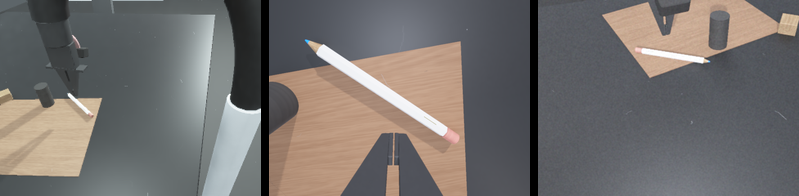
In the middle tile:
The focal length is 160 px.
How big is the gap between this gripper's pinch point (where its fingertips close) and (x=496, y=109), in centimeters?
10.0

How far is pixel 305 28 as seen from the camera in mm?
122

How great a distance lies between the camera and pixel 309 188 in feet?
0.582

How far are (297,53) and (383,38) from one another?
0.069m

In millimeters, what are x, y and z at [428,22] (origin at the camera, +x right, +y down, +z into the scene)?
(21, -55, 119)

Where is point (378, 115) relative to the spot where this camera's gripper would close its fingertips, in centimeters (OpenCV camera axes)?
(-1.6, -0.8, 4.6)

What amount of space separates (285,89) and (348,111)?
0.053 m

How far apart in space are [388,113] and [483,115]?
86 millimetres

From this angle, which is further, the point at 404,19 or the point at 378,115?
the point at 378,115

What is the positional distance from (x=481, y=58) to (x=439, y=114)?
0.189ft

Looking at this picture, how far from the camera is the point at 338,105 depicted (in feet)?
0.466

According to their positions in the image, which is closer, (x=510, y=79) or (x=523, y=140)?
(x=510, y=79)

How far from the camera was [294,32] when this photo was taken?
12.3cm

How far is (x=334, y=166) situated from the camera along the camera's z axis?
0.166 m

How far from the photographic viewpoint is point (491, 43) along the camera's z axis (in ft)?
0.406

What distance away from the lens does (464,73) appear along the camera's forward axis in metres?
0.132

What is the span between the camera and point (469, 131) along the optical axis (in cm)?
15.1

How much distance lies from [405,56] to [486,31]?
0.063m

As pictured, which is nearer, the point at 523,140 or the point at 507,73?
the point at 507,73

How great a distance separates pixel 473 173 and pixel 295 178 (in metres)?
0.188

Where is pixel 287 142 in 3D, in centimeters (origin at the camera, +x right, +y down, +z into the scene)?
(-10.8, 4.3, 15.7)

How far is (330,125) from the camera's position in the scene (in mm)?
149

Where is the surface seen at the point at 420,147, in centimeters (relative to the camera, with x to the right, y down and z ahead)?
(2.0, 4.8, 15.7)

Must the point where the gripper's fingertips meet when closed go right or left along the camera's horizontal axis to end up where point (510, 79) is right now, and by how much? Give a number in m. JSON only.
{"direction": "right", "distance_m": 0.095}
